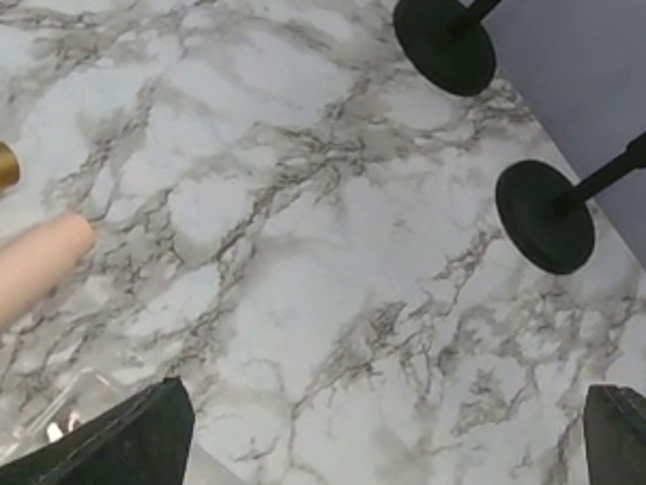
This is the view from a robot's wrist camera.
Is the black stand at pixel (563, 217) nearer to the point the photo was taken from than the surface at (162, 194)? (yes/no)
no
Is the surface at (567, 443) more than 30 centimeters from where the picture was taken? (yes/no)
yes
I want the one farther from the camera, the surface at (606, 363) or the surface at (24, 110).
surface at (606, 363)
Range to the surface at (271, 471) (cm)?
48.9
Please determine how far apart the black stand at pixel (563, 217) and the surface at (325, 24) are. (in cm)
26.5
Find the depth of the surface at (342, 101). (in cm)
66.8
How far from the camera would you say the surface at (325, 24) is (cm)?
70.0
